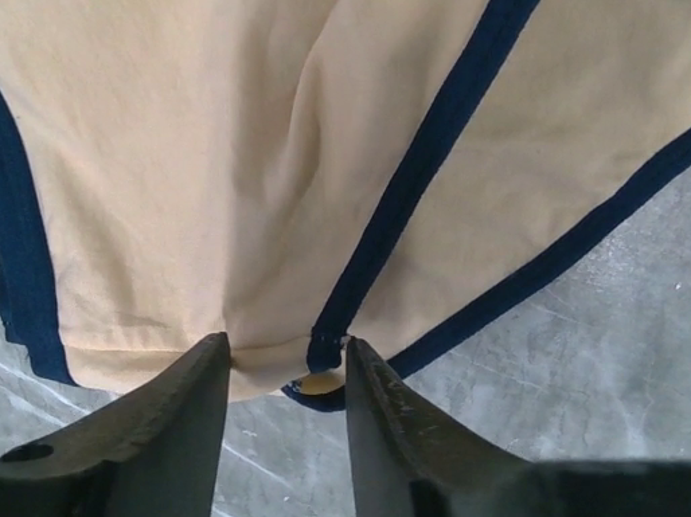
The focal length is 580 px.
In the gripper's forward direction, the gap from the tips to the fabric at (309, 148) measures 32 mm.
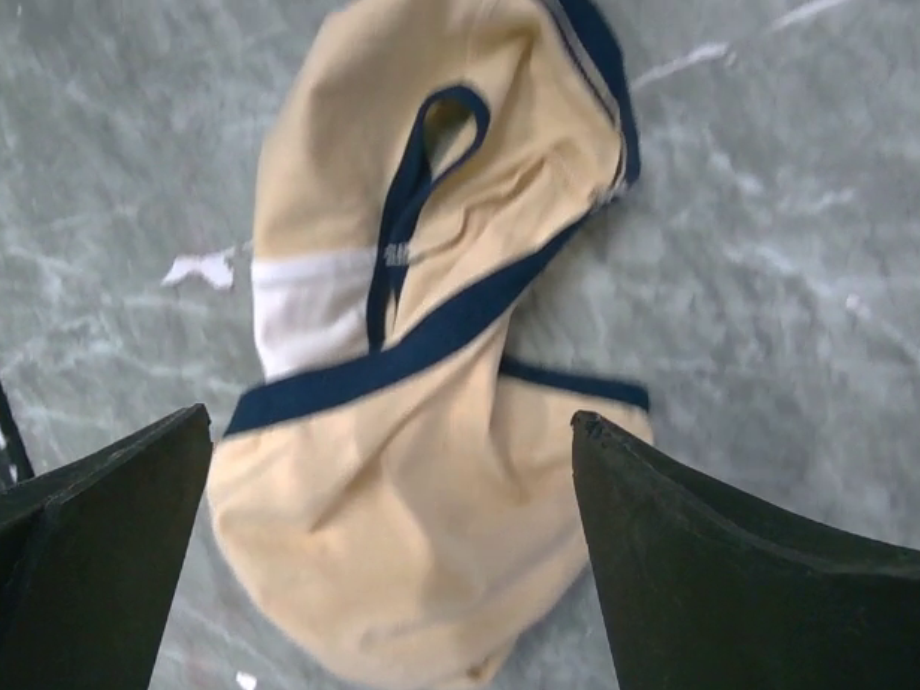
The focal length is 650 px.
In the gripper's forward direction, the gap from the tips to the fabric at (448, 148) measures 105 mm.
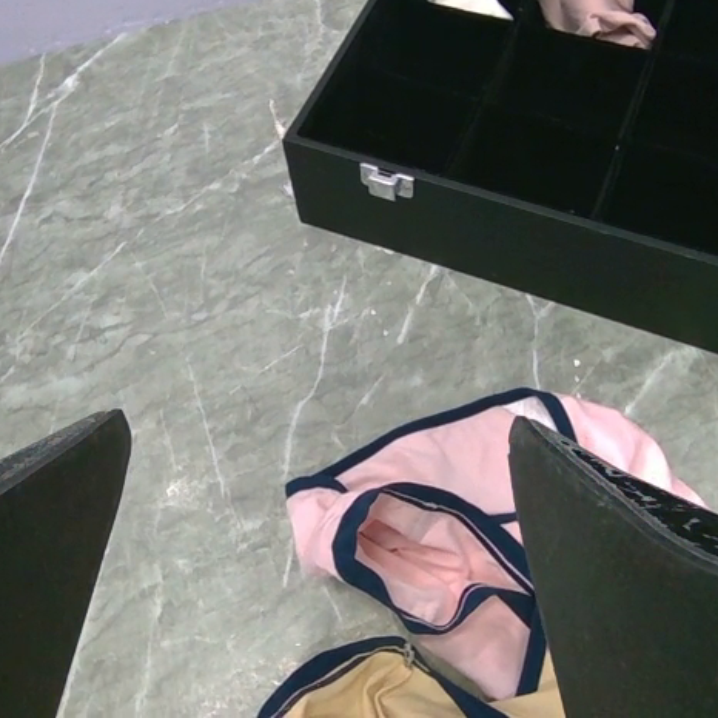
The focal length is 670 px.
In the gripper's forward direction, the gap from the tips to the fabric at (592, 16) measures 358 mm.
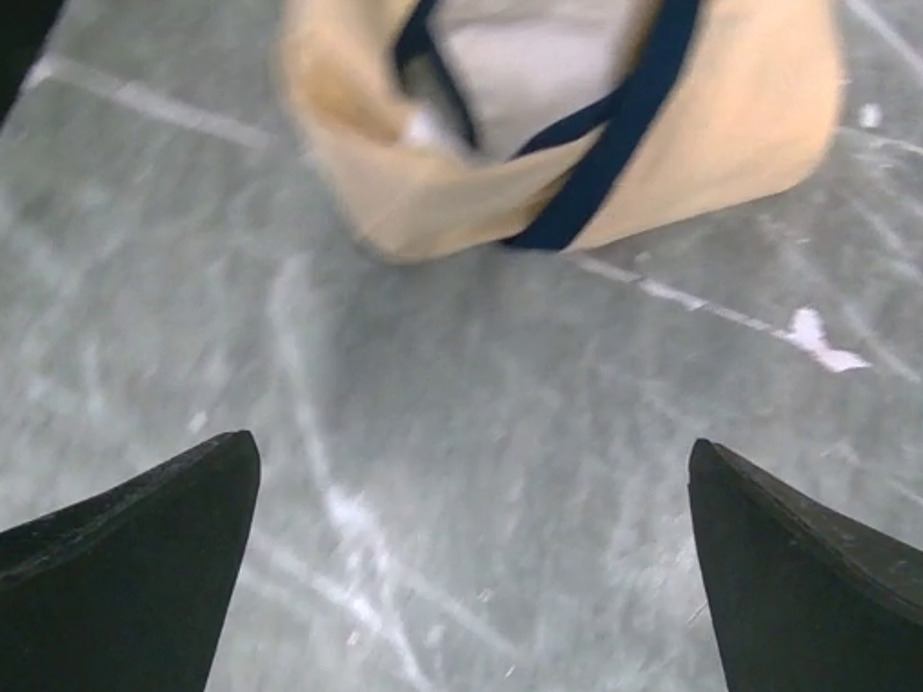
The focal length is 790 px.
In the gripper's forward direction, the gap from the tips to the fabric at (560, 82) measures 151 mm.
